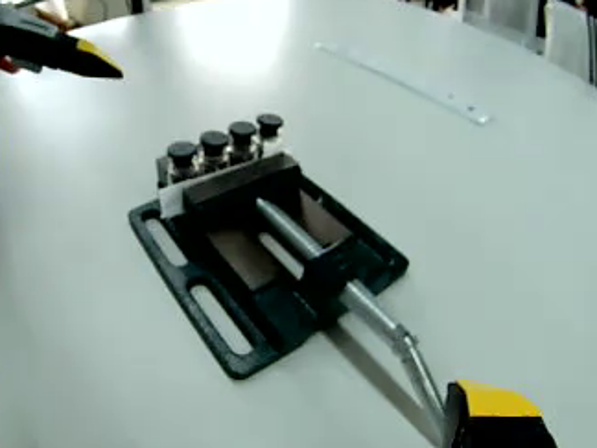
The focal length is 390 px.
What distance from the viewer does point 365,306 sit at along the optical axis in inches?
7.43

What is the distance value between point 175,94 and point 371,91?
0.241 metres

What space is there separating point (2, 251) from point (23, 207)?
0.170ft

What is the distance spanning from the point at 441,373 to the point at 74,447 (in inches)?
7.91

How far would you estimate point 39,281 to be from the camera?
218 mm

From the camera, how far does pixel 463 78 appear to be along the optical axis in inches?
21.55

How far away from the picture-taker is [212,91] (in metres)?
0.438

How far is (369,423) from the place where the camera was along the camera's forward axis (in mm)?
184

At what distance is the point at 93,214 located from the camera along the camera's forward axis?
0.268 metres

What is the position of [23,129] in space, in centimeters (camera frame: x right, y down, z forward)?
(-30.7, -10.5, 35.2)

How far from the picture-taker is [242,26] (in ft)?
2.137

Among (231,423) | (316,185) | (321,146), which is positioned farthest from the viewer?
(321,146)

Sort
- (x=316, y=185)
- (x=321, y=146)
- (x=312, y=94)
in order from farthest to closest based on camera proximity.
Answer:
(x=312, y=94)
(x=321, y=146)
(x=316, y=185)

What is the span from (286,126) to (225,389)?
271 millimetres

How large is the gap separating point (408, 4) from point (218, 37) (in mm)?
672

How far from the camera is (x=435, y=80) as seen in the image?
52.3cm

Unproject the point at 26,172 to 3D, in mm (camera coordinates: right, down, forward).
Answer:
(-249, -46, 296)

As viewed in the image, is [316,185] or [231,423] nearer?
[231,423]

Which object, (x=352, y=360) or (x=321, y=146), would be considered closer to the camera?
(x=352, y=360)

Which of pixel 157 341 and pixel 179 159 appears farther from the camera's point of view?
pixel 179 159

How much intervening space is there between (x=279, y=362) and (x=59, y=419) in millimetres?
122

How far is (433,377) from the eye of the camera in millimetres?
205

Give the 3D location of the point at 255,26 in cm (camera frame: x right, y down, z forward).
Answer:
(-6.7, -36.5, 66.0)
